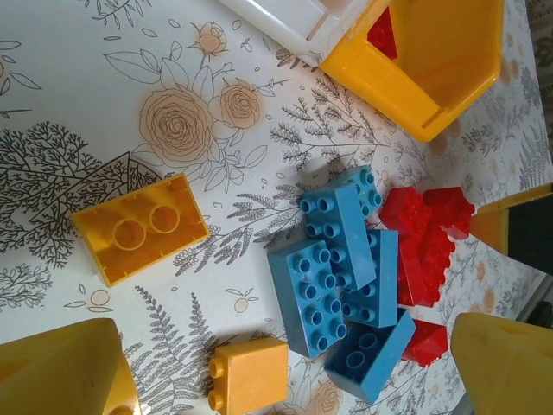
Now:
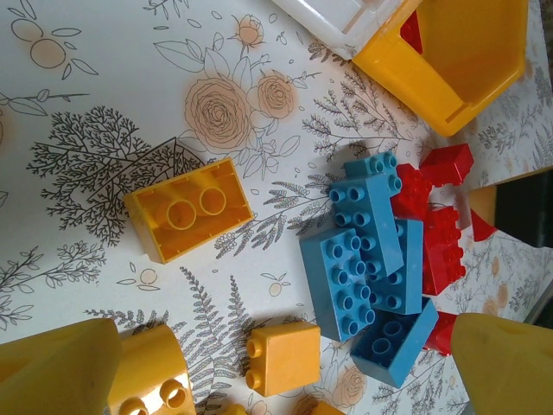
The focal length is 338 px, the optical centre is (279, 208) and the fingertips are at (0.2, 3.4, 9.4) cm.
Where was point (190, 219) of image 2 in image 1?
[139, 238]
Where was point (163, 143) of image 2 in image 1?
[116, 158]
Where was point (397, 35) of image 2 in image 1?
[363, 41]
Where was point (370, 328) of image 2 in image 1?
[345, 341]
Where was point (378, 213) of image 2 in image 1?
[347, 224]
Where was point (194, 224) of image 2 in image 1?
[144, 243]
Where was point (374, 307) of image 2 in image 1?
[349, 319]
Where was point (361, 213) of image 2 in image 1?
[331, 224]
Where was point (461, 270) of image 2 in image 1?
[442, 277]
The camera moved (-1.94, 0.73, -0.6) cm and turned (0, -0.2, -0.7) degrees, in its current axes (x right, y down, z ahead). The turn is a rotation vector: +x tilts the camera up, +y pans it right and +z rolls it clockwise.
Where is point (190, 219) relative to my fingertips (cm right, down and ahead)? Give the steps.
Same point in image 1: (139, 238)
Lens distortion: small
Corrected for the turn = (139, 238) rotated by (0, 0.2, 0.7) degrees = (140, 236)
Shift in x = 140 − 190 = -50 px
Pixels from centre = 140 − 279 = -139 px
Depth = (focal length × move right − pixels from centre × move ahead) ÷ shift = (338 × (-1.94) − (-139) × (-0.6)) ÷ (-50) = (-655.72 − 83.4) ÷ (-50) = -739.12 ÷ (-50) = 14.8 cm
Right of the camera = (x − centre x) × depth ÷ focal length = (190 − 279) × 14.8 ÷ 338 = -3.9 cm
Down from the camera = (y − centre y) × depth ÷ focal length = (219 − 208) × 14.8 ÷ 338 = 0.5 cm
Offset = (right, down, depth) − fingertips = (-3.9, 0.5, 14.8) − (0.2, 3.4, 9.4) = (-4.1, -2.9, 5.4) cm
Would closing now pinch that exact spot? no
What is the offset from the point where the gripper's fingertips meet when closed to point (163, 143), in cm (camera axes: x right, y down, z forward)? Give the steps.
Same point in image 1: (116, 158)
Lens distortion: small
Corrected for the turn = (116, 158) rotated by (0, 0.2, 0.7) degrees = (118, 156)
Shift in x = 118 − 163 = -45 px
Pixels from centre = 118 − 279 = -161 px
Depth = (focal length × move right − pixels from centre × move ahead) ÷ shift = (338 × (-1.94) − (-161) × (-0.6)) ÷ (-45) = (-655.72 − 96.6) ÷ (-45) = -752.32 ÷ (-45) = 16.7 cm
Right of the camera = (x − centre x) × depth ÷ focal length = (163 − 279) × 16.7 ÷ 338 = -5.7 cm
Down from the camera = (y − centre y) × depth ÷ focal length = (143 − 208) × 16.7 ÷ 338 = -3.2 cm
Offset = (right, down, depth) − fingertips = (-5.7, -3.2, 16.7) − (0.2, 3.4, 9.4) = (-5.9, -6.6, 7.3) cm
Would closing now pinch that exact spot? no
